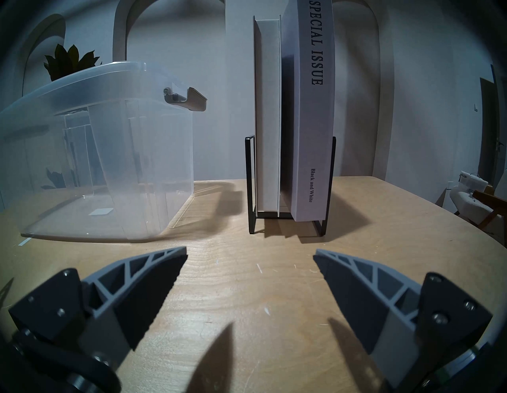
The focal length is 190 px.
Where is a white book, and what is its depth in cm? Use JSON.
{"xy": [266, 30], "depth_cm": 19.0}
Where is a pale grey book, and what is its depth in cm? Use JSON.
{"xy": [307, 19], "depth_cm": 17.0}
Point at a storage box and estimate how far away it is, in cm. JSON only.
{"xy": [95, 148], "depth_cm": 21.5}
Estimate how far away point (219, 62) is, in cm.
133.5
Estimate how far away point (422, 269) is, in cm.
18.7
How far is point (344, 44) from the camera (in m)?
1.33
